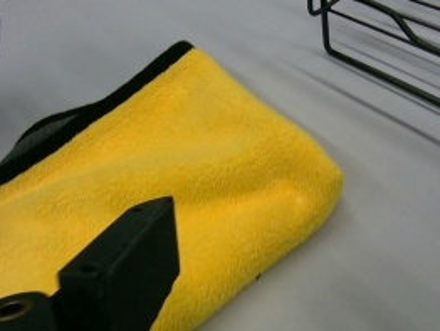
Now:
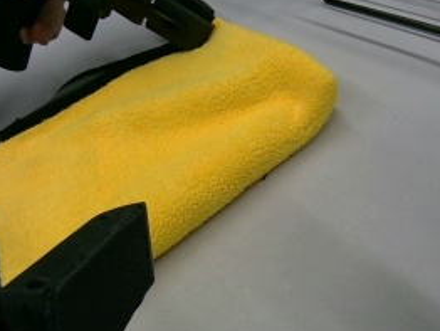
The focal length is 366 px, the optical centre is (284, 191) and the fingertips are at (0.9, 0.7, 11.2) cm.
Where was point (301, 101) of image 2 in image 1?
[303, 194]
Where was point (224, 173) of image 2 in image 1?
[214, 282]
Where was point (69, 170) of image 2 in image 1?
[32, 256]
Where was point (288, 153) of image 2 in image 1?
[285, 253]
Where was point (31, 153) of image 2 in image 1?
out of view
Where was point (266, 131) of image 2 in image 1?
[262, 231]
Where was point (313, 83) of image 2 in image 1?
[317, 178]
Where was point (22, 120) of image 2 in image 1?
out of view
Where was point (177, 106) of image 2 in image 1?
[160, 189]
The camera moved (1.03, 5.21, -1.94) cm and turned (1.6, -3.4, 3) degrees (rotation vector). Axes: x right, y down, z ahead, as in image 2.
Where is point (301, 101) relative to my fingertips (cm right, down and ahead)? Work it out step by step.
Match in image 1: (303, 194)
Lens distortion: small
With the camera's turn undone = (303, 194) rotated by (-1.6, 3.4, -3) degrees = (325, 203)
Shift in y = 203 - 101 = 102 px
Pixels from centre = 203 - 191 = 12 px
Depth = (focal length * move down - pixels from centre * move ahead) / shift = (366 * 5.21 - 12 * (-1.94)) / 102 = (1906.86 - (-23.28)) / 102 = 1930.14 / 102 = 18.9 cm
Right of the camera = (x - centre x) * depth / focal length = (301 - 284) * 18.9 / 366 = 0.9 cm
Down from the camera = (y - centre y) * depth / focal length = (101 - 191) * 18.9 / 366 = -4.6 cm
From the fingertips = (right, down, depth) - fingertips = (0.9, -4.6, 18.9) - (0.9, 0.7, 11.2) = (0.0, -5.3, 7.7) cm
Between the fingers? no
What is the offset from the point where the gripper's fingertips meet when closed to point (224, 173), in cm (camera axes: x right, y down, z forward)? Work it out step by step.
Match in image 1: (214, 282)
Lens distortion: small
With the camera's turn undone = (214, 282) rotated by (-1.6, 3.4, -3) degrees = (241, 295)
Shift in y = 295 - 173 = 122 px
Pixels from centre = 295 - 191 = 104 px
Depth = (focal length * move down - pixels from centre * move ahead) / shift = (366 * 5.21 - 104 * (-1.94)) / 122 = (1906.86 - (-201.76)) / 122 = 2108.62 / 122 = 17.3 cm
Right of the camera = (x - centre x) * depth / focal length = (224 - 284) * 17.3 / 366 = -2.8 cm
Down from the camera = (y - centre y) * depth / focal length = (173 - 191) * 17.3 / 366 = -0.9 cm
From the fingertips = (right, down, depth) - fingertips = (-2.8, -0.9, 17.3) - (0.9, 0.7, 11.2) = (-3.7, -1.6, 6.1) cm
Between the fingers? no
